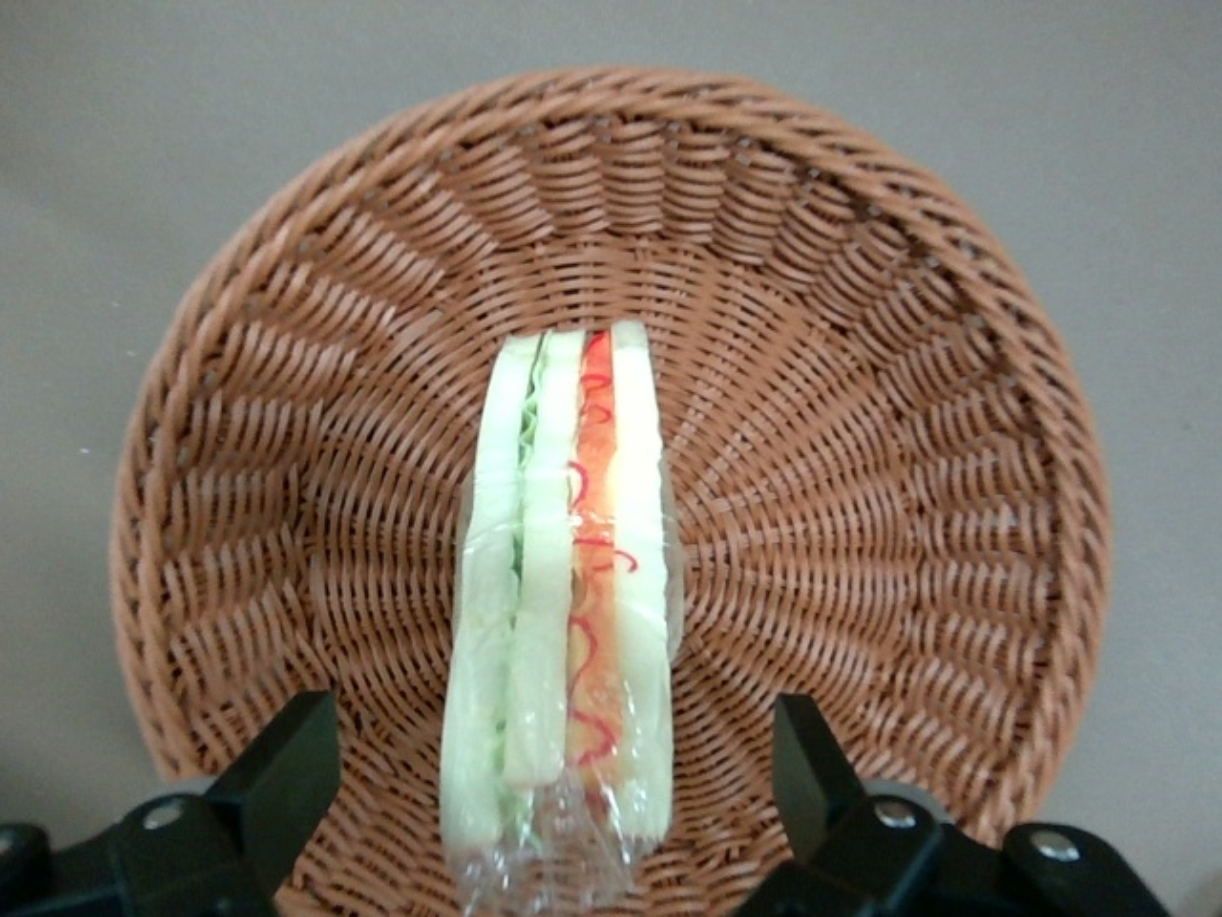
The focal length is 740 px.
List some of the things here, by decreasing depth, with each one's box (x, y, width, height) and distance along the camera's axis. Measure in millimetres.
- brown wicker basket: [113, 69, 996, 846]; 258 mm
- wrapped sandwich: [441, 321, 241, 592]; 150 mm

